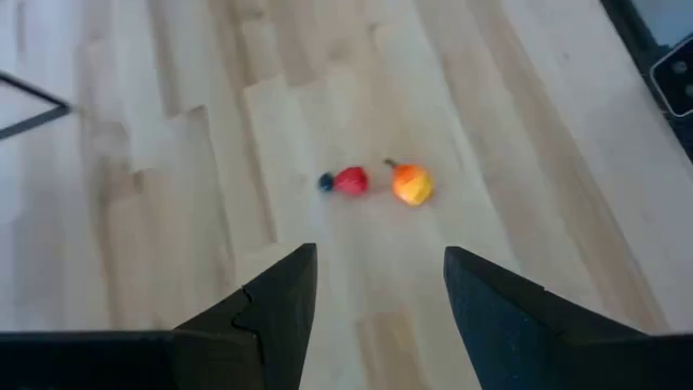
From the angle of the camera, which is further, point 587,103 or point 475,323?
point 587,103

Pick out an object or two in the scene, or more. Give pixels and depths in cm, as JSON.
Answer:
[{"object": "orange fruit", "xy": [412, 183], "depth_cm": 25.7}, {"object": "red berry", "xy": [349, 181], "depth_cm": 27.4}]

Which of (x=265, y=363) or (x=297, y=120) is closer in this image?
(x=265, y=363)

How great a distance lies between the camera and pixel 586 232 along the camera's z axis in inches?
9.77

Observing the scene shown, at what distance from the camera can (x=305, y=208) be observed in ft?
0.969

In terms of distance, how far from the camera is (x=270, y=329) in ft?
0.210

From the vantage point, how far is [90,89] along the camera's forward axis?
1.230 ft

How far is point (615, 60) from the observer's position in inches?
10.55

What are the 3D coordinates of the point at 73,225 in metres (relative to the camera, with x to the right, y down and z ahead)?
(-0.272, 0.027, 0.341)

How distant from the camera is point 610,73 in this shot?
0.267 metres

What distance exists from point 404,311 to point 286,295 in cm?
20.7

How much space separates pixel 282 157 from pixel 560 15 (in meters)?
0.260

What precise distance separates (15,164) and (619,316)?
57.1cm

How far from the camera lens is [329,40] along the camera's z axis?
0.326 m

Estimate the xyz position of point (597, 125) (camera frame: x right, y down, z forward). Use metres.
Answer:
(0.186, -0.055, 0.261)

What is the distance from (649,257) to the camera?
237mm

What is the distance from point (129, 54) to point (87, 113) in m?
0.077

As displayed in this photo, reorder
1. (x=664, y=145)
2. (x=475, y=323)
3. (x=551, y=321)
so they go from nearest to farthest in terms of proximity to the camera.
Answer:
(x=551, y=321) → (x=475, y=323) → (x=664, y=145)
